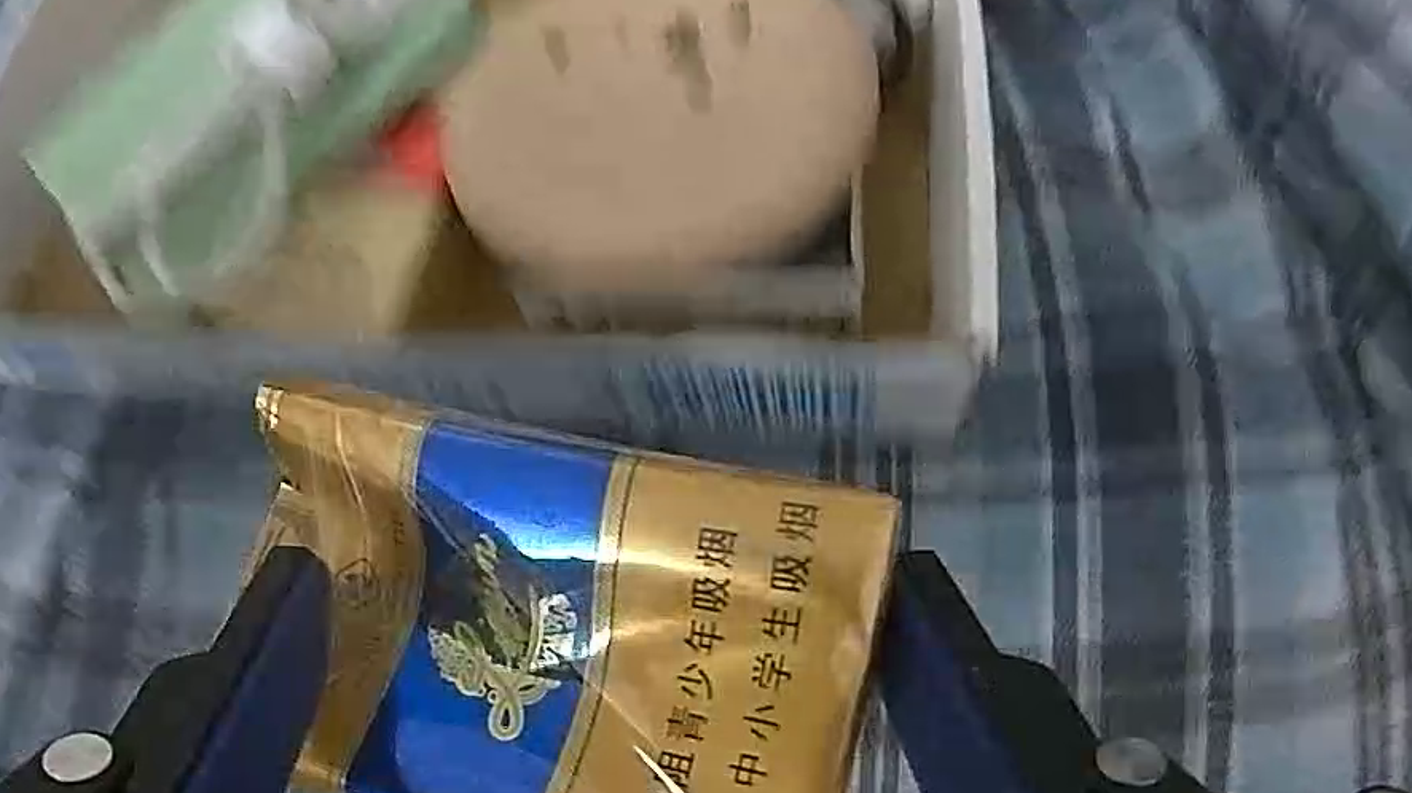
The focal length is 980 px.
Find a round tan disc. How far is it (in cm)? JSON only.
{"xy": [671, 105], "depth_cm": 17.0}
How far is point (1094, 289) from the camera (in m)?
0.174
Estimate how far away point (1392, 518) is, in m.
0.136
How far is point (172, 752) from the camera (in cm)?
7.3
